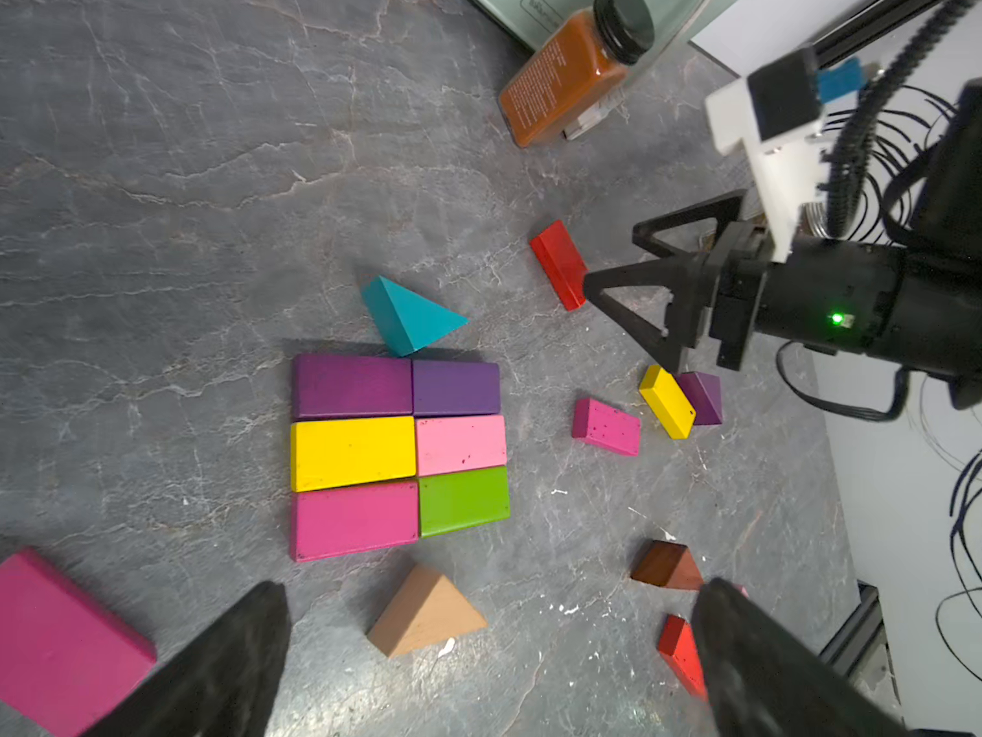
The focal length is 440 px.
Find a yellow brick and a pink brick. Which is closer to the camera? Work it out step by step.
Yellow brick: at (348, 452), depth ≈ 21.4 cm
Pink brick: at (603, 424), depth ≈ 32.6 cm
Depths: 21.4 < 32.6
Closer: yellow brick
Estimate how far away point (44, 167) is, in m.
0.177
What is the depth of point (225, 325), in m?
0.205
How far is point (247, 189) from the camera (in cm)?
22.0
